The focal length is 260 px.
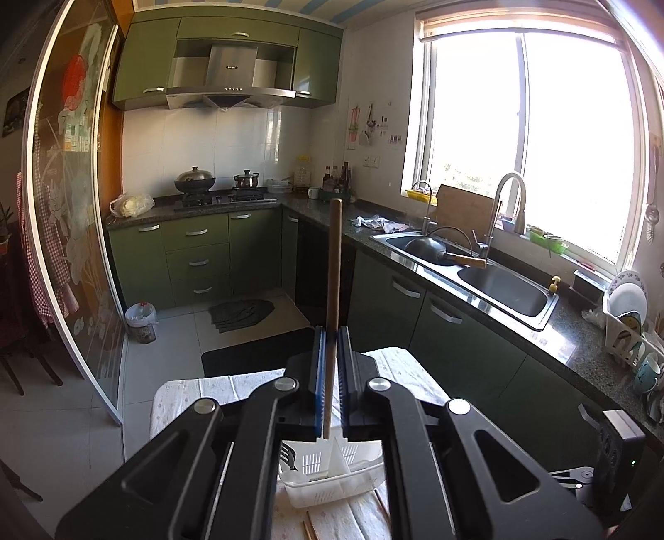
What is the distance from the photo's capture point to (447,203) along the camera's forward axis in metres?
1.239

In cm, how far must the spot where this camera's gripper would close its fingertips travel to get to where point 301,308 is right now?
168.5

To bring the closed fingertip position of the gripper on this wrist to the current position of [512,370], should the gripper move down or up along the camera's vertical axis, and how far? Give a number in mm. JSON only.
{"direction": "down", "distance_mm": 242}

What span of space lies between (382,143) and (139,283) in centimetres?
195.8

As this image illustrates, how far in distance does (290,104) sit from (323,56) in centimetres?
55.1

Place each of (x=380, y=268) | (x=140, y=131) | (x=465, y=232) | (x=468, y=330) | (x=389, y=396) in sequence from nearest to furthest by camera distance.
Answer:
(x=389, y=396), (x=468, y=330), (x=380, y=268), (x=465, y=232), (x=140, y=131)

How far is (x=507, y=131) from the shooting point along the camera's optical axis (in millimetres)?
933

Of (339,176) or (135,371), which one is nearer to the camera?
(135,371)

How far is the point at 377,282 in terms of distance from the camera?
3.365 feet

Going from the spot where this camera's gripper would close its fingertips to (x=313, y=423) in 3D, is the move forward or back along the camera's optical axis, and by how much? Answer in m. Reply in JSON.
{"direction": "back", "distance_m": 0.065}

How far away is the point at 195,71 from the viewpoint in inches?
54.35

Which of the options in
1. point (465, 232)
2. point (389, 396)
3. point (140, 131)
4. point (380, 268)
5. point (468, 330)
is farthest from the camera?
point (140, 131)

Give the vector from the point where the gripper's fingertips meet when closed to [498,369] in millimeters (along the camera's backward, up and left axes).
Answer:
(-455, -248, -491)

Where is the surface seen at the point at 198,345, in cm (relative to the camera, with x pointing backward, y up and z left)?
(-146.7, -47.8, 85.4)

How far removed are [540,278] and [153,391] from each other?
201.4 cm

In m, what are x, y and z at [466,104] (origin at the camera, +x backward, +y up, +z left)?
(-1.088, 0.968, -0.792)

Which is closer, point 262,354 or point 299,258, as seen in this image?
point 262,354

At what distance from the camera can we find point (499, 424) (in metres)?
0.572

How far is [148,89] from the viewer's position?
1.033m

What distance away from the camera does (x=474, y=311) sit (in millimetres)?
651

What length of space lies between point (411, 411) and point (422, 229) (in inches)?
52.40

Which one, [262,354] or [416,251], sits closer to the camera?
[416,251]

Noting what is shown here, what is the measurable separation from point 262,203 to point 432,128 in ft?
4.128

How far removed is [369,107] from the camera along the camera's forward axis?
1578 mm

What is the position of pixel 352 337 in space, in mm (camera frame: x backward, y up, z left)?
(-1267, -329, -117)

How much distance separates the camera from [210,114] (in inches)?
65.13

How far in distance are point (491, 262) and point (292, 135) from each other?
1989mm
